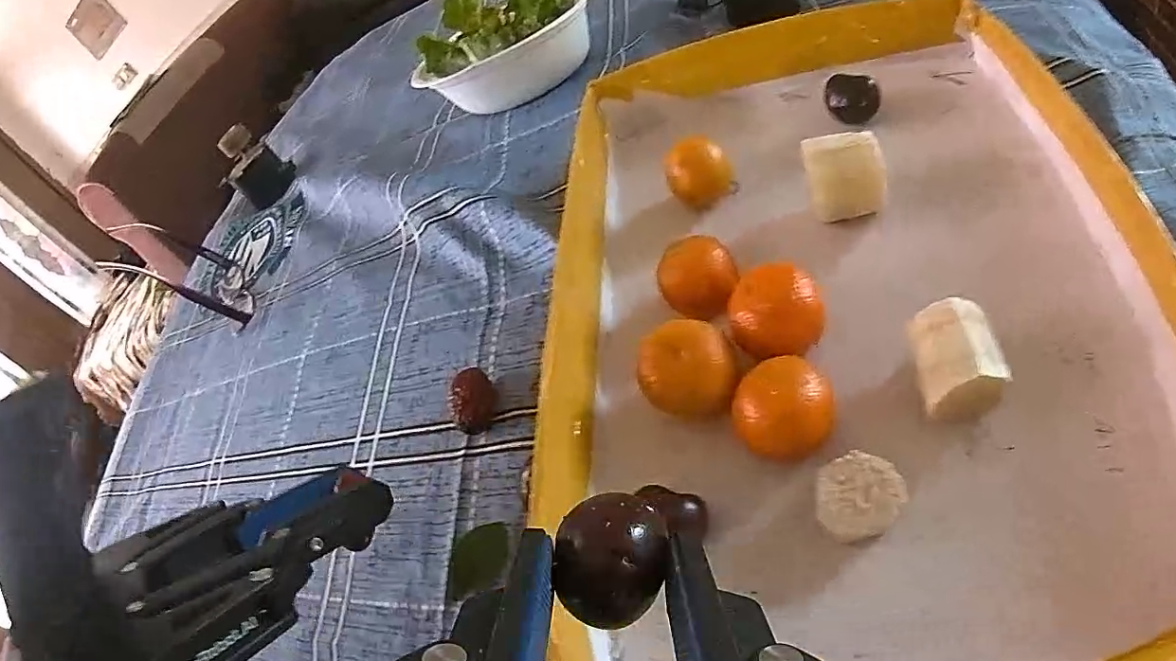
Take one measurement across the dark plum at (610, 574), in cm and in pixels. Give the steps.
Actual span ~ 2.9 cm
Endpoints: (606, 630), (618, 492)
Apparent span = sqrt((618 - 606)**2 + (630 - 492)**2) = 139 px
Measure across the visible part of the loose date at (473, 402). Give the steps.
Actual span ~ 3.2 cm
Endpoints: (473, 366), (473, 435)
Apparent span = 435 - 366 = 69 px
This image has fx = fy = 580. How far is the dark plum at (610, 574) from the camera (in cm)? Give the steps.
Depth = focal length * actual span / apparent span = 580 * 2.9 / 139 = 12.1 cm
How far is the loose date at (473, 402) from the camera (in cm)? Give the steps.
Depth = focal length * actual span / apparent span = 580 * 3.2 / 69 = 26.9 cm
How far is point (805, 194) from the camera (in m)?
0.249
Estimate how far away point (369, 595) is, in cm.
24.8
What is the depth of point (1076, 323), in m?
0.165
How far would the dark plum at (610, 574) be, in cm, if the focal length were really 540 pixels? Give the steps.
Depth = focal length * actual span / apparent span = 540 * 2.9 / 139 = 11.3 cm
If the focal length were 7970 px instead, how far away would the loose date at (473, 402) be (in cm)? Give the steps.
Depth = focal length * actual span / apparent span = 7970 * 3.2 / 69 = 369.6 cm
